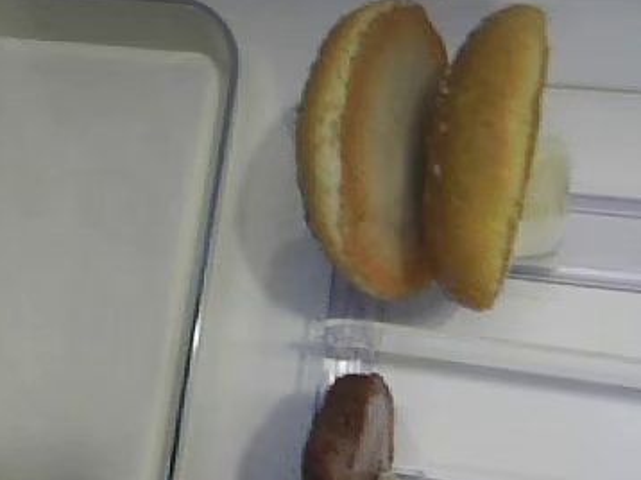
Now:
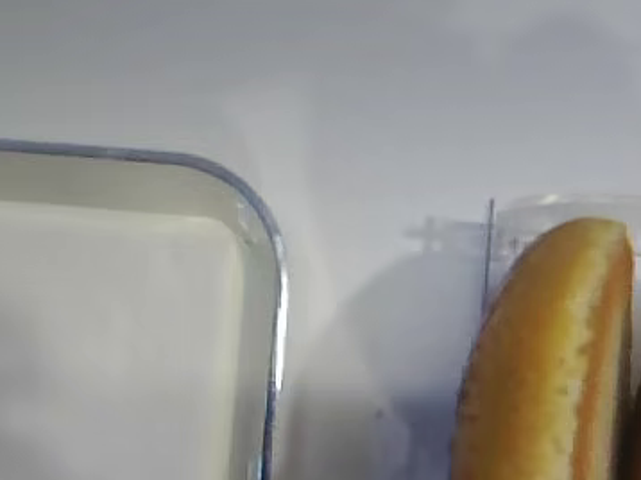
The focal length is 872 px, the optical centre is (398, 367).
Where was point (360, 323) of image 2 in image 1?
[295, 122]
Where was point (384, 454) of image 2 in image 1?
hidden
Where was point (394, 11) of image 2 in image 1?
out of view
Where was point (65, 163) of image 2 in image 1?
[109, 7]
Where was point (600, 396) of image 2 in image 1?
[381, 73]
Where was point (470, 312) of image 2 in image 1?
hidden
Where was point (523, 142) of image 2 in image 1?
hidden
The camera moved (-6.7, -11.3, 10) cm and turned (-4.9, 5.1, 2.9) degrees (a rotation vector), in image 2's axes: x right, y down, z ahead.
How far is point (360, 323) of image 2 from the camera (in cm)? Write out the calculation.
In image 1: (295, 122)
Lens distortion: small
Corrected for the turn = (295, 122) rotated by (4.9, -5.1, -2.9) degrees = (196, 43)
Disparity in y = 43 - 323 = -280 px
Pixels from centre = 43 - 367 = -324 px
Depth = (focal length · move down - pixels from centre · move ahead) / disparity = (872 · (-11.3) - (-324) · 10) / (-280) = (-9853.6 - (-3240)) / (-280) = -6613.6 / (-280) = 23.6 cm
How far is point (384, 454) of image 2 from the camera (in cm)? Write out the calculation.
In image 1: hidden, so can't triangulate
Depth ≈ 23.5 cm
